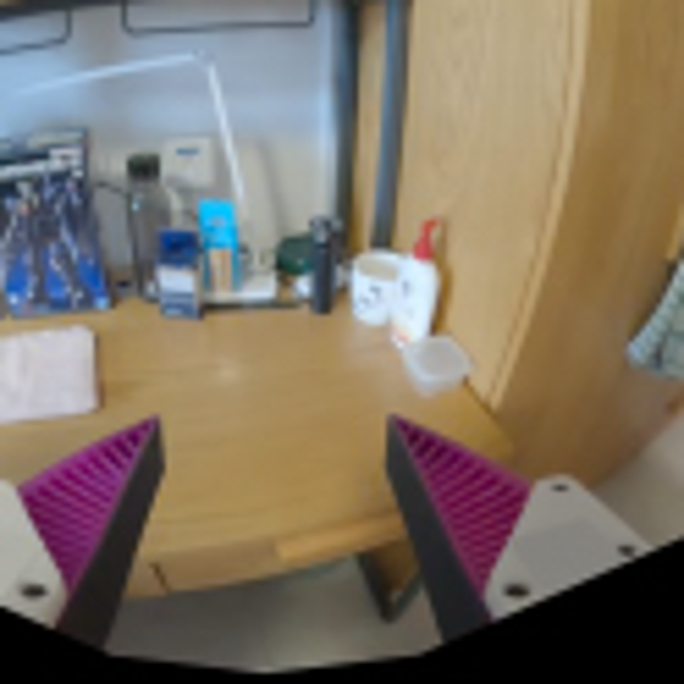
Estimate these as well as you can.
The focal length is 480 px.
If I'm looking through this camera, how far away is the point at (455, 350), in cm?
70.4 centimeters
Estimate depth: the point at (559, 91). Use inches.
15.9 inches
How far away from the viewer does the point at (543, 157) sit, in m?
0.461 meters
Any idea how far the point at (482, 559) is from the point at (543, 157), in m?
0.478 meters
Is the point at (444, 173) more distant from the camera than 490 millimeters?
yes
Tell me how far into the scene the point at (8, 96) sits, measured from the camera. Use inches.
24.2 inches
